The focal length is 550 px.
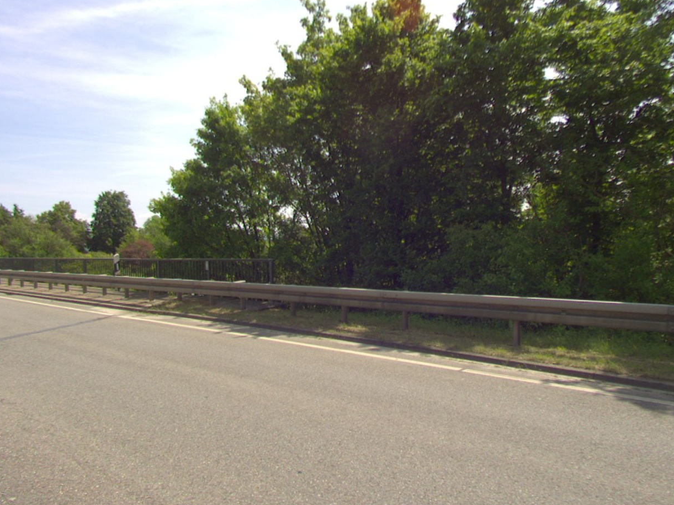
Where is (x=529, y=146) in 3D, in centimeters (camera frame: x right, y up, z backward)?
(375, 201, -1074)

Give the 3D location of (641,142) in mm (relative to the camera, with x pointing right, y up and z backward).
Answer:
(6170, 2165, -11153)

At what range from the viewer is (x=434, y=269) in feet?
43.9

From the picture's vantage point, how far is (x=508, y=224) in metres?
11.8

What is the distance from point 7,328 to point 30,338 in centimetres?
213

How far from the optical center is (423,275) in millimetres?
11688

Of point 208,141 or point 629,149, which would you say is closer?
point 629,149

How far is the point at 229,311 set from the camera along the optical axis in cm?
1362

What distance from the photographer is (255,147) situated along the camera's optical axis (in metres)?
15.3

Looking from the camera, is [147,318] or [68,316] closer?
[147,318]

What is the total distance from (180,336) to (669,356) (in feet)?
27.3

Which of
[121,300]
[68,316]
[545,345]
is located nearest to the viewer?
[545,345]

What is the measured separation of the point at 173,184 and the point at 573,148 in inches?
529

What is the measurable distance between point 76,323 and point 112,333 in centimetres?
232

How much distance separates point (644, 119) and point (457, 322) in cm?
688

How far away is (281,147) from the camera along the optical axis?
53.5ft

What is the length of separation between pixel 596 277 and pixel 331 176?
22.8 feet

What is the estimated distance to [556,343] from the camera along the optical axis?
9.39 m

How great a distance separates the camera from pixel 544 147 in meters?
11.0

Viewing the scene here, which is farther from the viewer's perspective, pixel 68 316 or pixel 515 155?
pixel 68 316

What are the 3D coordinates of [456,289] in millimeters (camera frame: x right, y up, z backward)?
(2700, -798, -12431)

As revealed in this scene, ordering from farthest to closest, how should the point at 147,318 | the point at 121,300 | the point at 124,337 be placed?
the point at 121,300 → the point at 147,318 → the point at 124,337

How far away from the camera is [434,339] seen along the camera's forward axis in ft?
30.4
